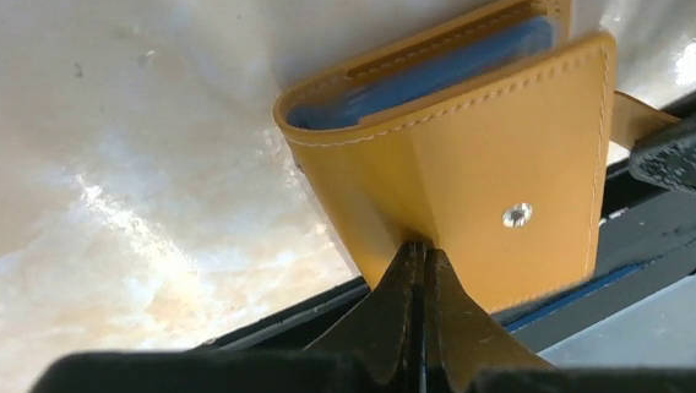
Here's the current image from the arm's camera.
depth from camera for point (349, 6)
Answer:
11.2 centimeters.
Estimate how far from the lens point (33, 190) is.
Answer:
12.2 centimeters.
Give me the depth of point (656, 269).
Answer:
28.3 centimeters.
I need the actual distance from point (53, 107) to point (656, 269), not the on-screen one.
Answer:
29.6 centimeters.
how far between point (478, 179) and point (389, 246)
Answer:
3.2 centimeters.
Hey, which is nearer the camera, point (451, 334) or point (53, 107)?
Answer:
Point (451, 334).
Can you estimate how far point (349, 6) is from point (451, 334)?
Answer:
7.0 centimeters.
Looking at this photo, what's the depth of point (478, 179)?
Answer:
13.2 centimeters.
